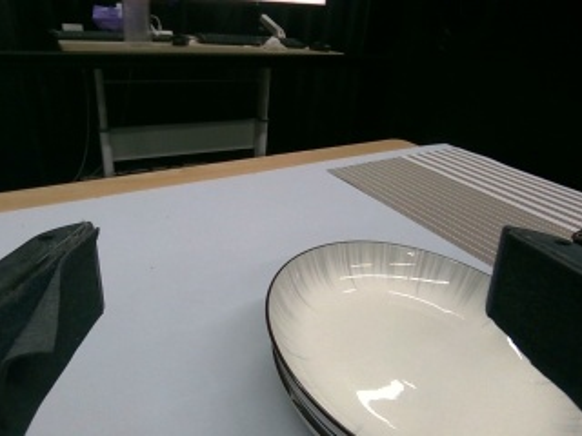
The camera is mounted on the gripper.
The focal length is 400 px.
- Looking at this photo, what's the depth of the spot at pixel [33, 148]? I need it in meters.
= 1.42
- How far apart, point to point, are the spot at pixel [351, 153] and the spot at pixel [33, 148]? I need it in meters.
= 1.32
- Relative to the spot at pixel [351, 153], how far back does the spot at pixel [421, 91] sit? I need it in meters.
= 0.67
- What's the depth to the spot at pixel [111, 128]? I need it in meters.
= 1.59
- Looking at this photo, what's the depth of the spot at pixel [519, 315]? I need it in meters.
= 0.09
